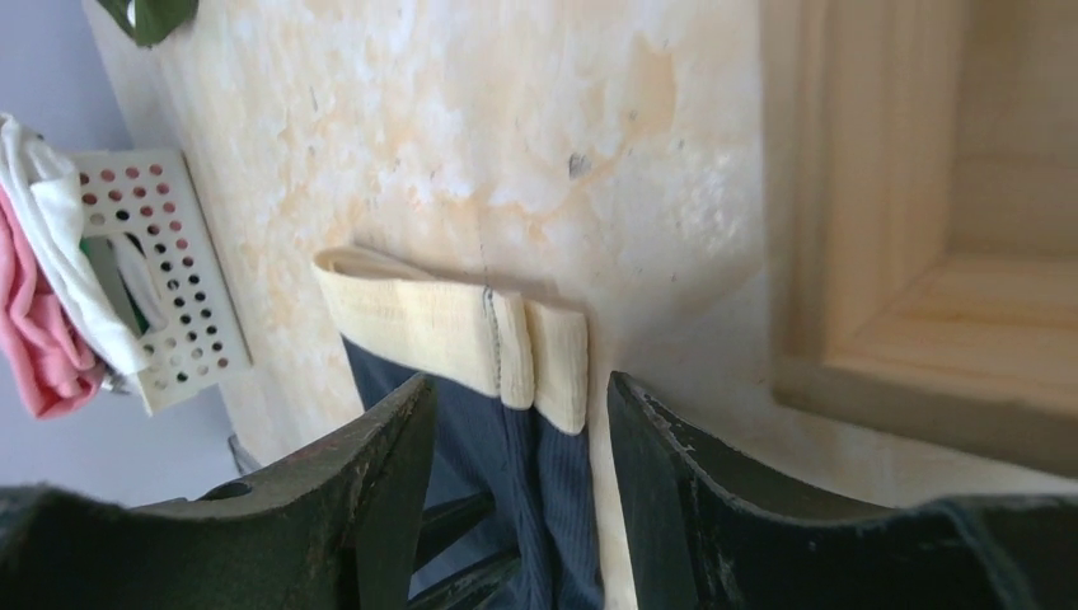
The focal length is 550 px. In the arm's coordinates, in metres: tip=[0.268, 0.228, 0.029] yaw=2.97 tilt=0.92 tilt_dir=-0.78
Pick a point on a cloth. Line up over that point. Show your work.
Cloth: pixel (38, 174)
Going straight down, the gripper lands at: (557, 369)
Offset right in the picture ≈ -0.402 m
Offset up in the picture ≈ 0.016 m
Picture right, in the arm's axes = (cos(yaw), sin(yaw)) = (cos(2.97), sin(2.97)) = (-0.985, 0.171)
Picture up, in the arm's axes = (-sin(yaw), cos(yaw)) = (-0.171, -0.985)
Move = offset right × picture right + offset up × picture up = -0.402 × (-0.985, 0.171) + 0.016 × (-0.171, -0.985) = (0.393, -0.085) m
New position = tip + move = (0.268, 0.228) + (0.393, -0.085) = (0.661, 0.143) m
Length of the move = √(0.393² + (-0.085)²) = 0.402 m
Lined up already (within 0.02 m)? 0.402 ≥ 0.02, so no
